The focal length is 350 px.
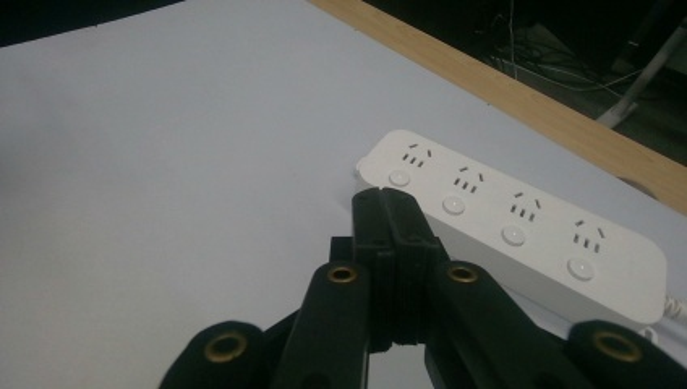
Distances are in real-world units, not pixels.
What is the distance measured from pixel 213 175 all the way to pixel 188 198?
0.027 m

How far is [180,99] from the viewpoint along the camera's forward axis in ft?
1.130

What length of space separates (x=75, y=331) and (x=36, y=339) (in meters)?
0.020

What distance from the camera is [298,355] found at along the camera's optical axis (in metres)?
0.051

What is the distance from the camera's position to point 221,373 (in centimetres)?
5.1

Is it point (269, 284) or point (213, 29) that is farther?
point (213, 29)

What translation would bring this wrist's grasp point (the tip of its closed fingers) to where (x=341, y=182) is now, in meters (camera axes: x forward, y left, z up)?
(0.176, 0.010, 0.016)

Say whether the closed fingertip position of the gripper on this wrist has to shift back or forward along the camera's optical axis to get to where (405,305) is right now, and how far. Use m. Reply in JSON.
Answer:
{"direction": "back", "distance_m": 0.040}

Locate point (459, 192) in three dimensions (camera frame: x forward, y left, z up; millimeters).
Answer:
(246, -81, 1)

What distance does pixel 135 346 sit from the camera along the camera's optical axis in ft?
0.664

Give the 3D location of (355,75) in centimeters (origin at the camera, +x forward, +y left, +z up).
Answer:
(38.5, -1.4, 13.0)

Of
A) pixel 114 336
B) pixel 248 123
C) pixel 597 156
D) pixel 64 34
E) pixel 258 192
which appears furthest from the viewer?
pixel 64 34

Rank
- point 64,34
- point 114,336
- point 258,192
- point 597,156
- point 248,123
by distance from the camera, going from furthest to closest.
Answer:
point 64,34 > point 597,156 > point 248,123 > point 258,192 > point 114,336

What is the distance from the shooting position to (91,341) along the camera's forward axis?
0.664 feet

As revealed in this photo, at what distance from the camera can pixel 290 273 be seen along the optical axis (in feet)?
0.776

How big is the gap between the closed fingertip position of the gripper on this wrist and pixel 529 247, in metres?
0.156

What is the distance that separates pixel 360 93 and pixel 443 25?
1415mm

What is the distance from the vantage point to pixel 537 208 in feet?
0.790

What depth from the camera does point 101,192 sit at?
0.886ft

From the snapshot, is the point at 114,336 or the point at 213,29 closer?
the point at 114,336

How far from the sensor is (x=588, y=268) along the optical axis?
0.695 feet

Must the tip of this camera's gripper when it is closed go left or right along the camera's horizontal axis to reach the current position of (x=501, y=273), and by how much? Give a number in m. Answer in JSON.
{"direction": "right", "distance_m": 0.094}

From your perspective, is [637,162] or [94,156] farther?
[637,162]

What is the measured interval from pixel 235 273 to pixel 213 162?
106 millimetres

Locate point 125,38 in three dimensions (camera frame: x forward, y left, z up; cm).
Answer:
(41.0, 25.5, 18.3)

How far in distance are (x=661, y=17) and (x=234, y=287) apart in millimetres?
1833

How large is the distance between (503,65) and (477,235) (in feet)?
5.757
